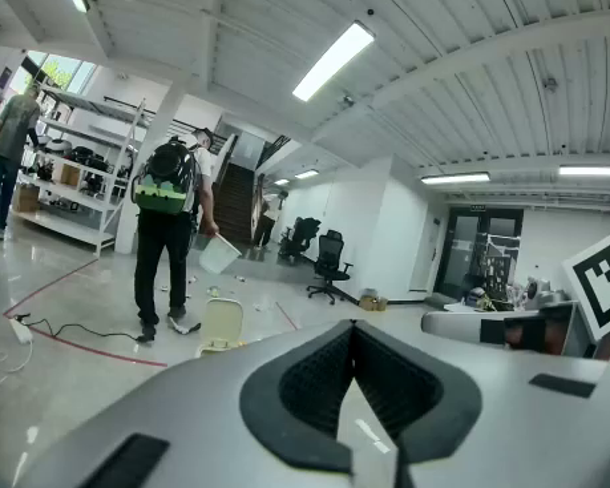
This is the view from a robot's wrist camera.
Question: How far does the spot at pixel column 510, row 156 lie from the point of view of this shot? Reply in plain English.
Answer: It's about 1.8 m away.

Question: Which lies at a shorter distance from the camera: the spot at pixel column 249, row 238 or the spot at pixel column 176, row 343? Reply in plain English.
Answer: The spot at pixel column 176, row 343 is closer to the camera.

Question: Given the spot at pixel column 416, row 105 and the spot at pixel column 364, row 250, return the one closer to the camera. Reply in plain English.
Answer: It's the spot at pixel column 416, row 105.

Question: The spot at pixel column 326, row 182 is less than 10 m from camera, true? Answer yes or no.
Answer: yes

